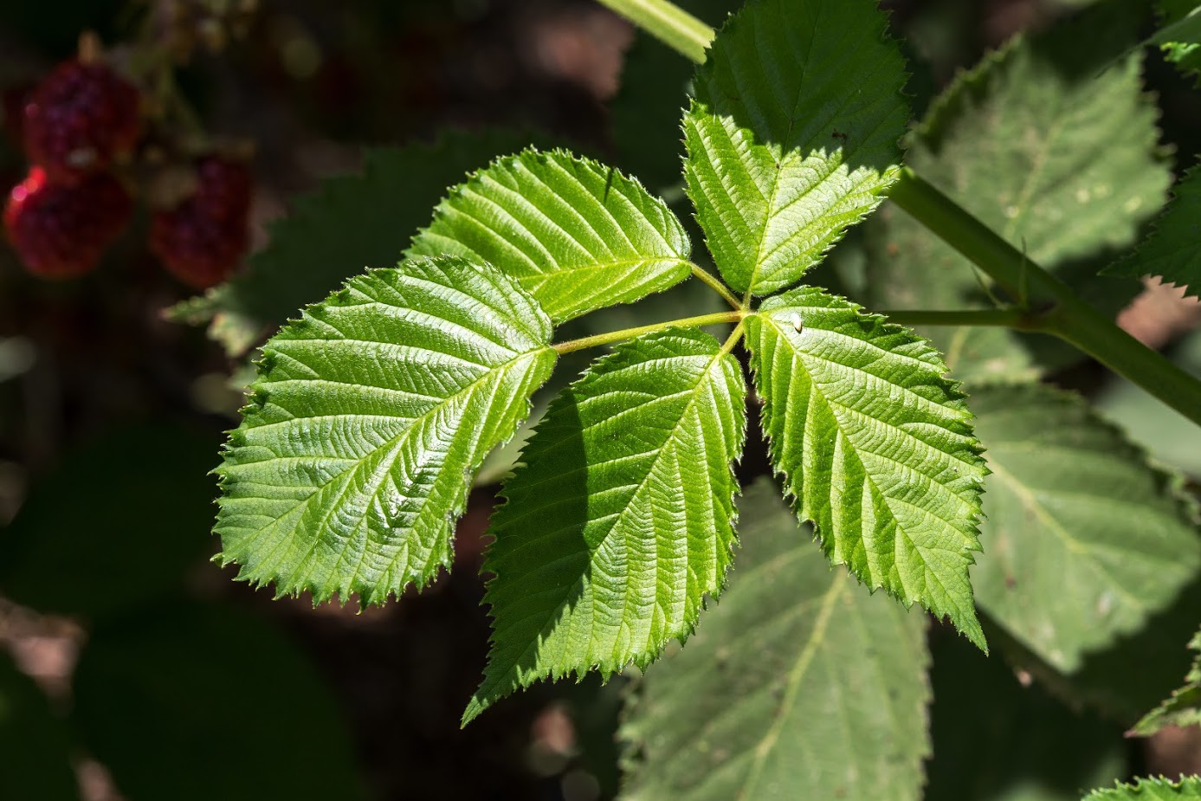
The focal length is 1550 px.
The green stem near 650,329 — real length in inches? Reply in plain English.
Probably 1.2 inches.

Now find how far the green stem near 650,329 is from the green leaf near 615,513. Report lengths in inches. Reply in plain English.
They're about 1.1 inches apart.

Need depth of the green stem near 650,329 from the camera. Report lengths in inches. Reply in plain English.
Maybe 9.3 inches.

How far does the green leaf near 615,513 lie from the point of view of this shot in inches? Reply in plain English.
Somewhere near 9.2 inches.

